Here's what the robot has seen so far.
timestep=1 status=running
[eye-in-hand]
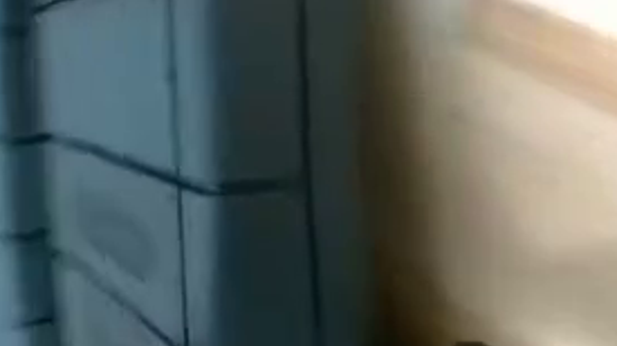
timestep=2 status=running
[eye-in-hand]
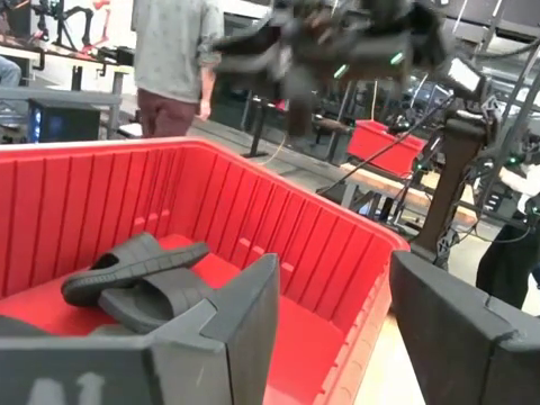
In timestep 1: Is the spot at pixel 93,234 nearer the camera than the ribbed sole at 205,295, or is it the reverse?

ribbed sole at 205,295

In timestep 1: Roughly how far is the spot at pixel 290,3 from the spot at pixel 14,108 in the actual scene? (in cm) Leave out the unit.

8.0

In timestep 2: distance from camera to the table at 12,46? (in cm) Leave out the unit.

289.7

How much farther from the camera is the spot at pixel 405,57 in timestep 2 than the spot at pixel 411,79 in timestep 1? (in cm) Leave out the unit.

26.6

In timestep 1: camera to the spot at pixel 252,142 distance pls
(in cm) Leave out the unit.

9.3

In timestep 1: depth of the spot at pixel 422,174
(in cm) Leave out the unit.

11.6

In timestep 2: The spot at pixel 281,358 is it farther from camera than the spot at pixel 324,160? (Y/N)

N

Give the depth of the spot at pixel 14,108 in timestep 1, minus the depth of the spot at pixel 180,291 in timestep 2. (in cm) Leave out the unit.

-33.4

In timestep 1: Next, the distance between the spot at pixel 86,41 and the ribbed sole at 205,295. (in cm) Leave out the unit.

5.2

